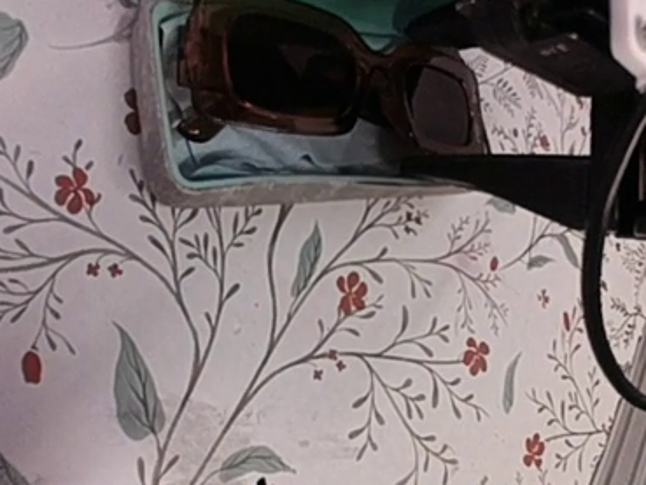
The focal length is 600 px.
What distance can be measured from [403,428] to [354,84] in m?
0.13

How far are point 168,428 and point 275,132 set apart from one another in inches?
3.64

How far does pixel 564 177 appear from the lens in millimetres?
169

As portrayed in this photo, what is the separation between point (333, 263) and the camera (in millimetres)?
213

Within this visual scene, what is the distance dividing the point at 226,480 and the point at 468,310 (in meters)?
0.13

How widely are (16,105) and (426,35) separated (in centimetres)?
15.3

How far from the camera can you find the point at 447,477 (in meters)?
0.22

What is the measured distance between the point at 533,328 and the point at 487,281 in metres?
0.04

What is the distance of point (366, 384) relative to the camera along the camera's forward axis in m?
0.21

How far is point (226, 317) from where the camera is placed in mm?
182

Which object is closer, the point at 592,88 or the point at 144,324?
the point at 592,88

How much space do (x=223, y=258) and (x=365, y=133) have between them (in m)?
0.07

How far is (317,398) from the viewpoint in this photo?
0.642 feet

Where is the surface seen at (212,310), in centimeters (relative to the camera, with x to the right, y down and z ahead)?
(-3.4, 2.1, 17.9)

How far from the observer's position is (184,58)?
16.5 cm

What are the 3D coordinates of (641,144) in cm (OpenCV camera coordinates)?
(9.1, -2.8, 15.3)

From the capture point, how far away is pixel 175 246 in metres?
0.18

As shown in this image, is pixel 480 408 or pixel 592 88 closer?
pixel 592 88

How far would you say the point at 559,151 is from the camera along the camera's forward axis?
0.35 m

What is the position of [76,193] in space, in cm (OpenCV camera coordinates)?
(-7.0, -1.3, 15.9)

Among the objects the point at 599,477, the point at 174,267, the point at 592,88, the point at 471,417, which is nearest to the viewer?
the point at 592,88

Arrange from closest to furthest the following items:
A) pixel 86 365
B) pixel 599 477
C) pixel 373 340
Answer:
1. pixel 86 365
2. pixel 373 340
3. pixel 599 477

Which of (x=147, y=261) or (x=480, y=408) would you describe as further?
(x=480, y=408)
